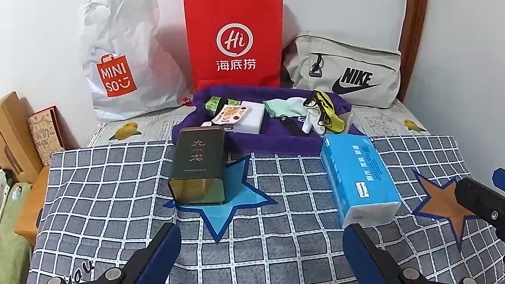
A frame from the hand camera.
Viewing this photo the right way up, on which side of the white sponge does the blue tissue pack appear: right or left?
Right.
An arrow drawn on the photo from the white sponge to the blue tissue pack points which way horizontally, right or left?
Right.
